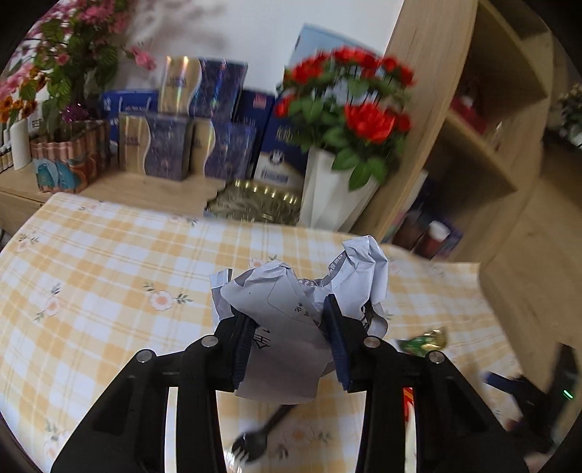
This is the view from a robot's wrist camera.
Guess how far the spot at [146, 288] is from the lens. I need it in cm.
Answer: The depth is 23.7cm.
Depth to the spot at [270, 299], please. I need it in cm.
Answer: Somewhere near 10.2cm.
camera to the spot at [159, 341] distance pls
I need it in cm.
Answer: Around 19.2cm.
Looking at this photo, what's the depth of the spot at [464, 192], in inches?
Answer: Around 23.9in.
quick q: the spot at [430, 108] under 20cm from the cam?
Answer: no
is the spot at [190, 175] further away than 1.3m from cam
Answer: no
